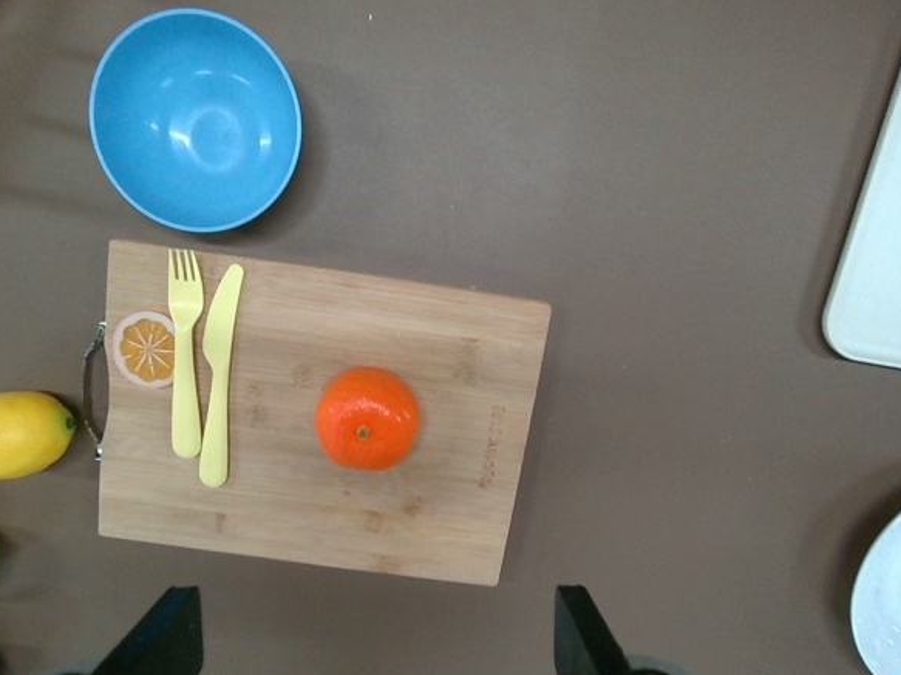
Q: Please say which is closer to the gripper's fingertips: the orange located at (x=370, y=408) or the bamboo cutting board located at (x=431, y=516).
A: orange
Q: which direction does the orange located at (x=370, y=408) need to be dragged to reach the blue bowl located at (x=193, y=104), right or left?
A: left
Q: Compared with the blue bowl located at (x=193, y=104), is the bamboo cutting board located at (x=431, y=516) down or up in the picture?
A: down
